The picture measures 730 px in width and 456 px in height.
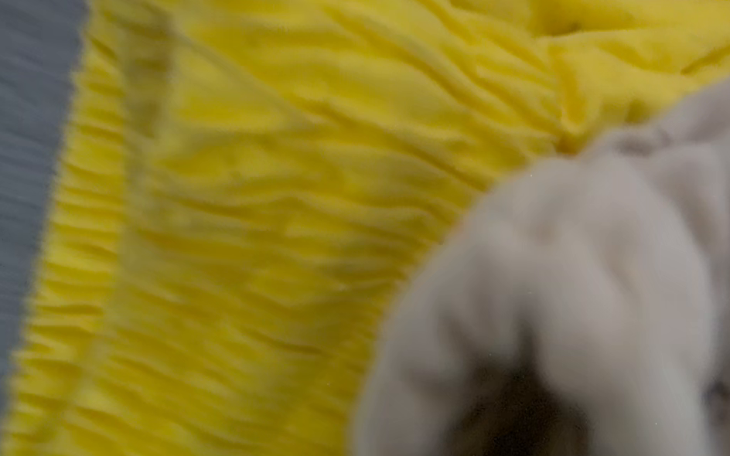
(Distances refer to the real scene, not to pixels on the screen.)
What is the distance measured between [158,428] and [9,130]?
60 millimetres

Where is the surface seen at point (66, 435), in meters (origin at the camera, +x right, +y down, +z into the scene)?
(-0.056, 0.038, 0.108)

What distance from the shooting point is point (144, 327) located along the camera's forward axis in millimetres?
107

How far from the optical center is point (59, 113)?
11.4 centimetres

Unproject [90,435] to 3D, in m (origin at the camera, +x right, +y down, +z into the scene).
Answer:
(-0.051, 0.037, 0.106)

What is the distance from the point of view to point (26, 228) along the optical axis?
11.6 cm

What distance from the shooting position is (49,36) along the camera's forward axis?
11.2 centimetres

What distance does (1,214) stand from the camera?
0.377ft

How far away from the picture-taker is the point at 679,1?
0.104 m

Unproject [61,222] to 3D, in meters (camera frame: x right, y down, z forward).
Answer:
(-0.058, 0.000, 0.114)

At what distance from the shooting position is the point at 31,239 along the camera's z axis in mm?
116

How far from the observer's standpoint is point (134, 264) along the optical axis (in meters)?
0.108

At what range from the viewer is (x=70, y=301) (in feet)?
0.375
